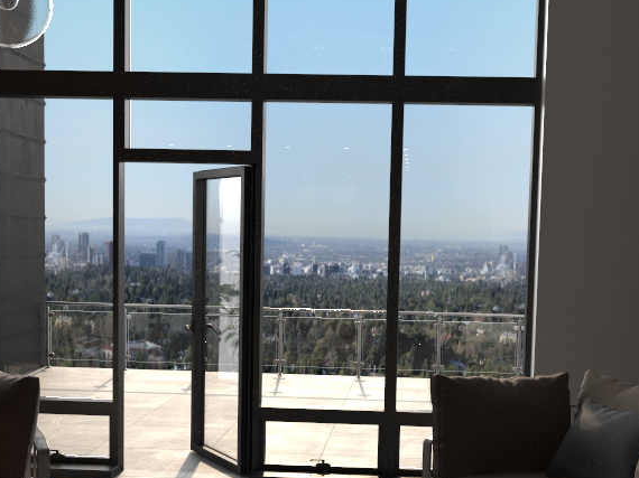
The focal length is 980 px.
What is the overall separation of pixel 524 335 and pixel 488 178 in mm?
996

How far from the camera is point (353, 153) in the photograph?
20.1 feet

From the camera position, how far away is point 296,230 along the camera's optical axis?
6170 mm

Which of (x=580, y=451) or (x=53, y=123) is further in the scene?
(x=53, y=123)

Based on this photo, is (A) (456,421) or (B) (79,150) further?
(B) (79,150)

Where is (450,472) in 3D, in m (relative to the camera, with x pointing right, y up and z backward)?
(0.62, -1.11, -4.57)

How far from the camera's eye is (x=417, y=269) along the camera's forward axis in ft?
20.0

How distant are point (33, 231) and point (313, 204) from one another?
1.79m

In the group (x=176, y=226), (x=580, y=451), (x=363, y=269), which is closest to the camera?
(x=580, y=451)

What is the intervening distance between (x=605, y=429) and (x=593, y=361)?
4.91 ft

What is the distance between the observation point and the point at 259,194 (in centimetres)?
609

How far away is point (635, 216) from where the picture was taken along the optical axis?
5.71 m

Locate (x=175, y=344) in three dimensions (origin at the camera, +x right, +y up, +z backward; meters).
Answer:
(-1.60, -1.18, -10.94)

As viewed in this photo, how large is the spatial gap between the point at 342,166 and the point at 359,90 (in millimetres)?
473

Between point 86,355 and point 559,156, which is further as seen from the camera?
point 86,355

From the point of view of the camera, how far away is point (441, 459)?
4.59 metres

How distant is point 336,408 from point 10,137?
2673 millimetres

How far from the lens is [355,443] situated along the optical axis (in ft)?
20.0

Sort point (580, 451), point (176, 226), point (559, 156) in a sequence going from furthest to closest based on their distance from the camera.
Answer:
point (176, 226) > point (559, 156) > point (580, 451)

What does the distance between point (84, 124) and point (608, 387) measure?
11.8ft

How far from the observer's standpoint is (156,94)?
20.2ft

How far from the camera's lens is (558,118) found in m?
5.75

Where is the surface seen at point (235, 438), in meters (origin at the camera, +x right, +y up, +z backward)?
(-0.55, -1.30, -6.34)
